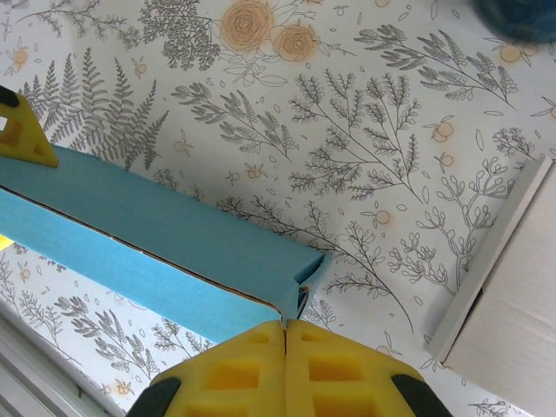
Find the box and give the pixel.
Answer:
(174, 226)

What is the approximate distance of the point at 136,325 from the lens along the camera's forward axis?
10.53 inches

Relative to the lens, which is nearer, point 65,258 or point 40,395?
point 65,258

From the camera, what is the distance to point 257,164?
24.8 centimetres

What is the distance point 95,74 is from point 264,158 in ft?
0.545

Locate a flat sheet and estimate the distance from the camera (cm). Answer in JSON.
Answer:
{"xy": [512, 287], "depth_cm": 18.1}

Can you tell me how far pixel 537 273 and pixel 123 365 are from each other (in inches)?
11.52

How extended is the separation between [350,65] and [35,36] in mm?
278

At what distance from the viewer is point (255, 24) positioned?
25.1 centimetres

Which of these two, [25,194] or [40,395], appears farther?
[40,395]

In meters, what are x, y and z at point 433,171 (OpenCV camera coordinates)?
(0.100, -0.024, 0.221)

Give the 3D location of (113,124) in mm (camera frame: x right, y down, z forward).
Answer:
(-137, -69, 277)

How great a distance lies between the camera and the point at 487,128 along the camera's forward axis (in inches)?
8.42

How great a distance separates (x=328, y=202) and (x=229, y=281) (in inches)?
5.47

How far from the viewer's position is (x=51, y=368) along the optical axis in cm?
28.5

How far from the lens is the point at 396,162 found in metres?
0.226

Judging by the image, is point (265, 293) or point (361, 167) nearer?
point (265, 293)

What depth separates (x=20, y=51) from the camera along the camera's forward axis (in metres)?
0.300

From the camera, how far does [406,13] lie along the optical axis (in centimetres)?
22.7
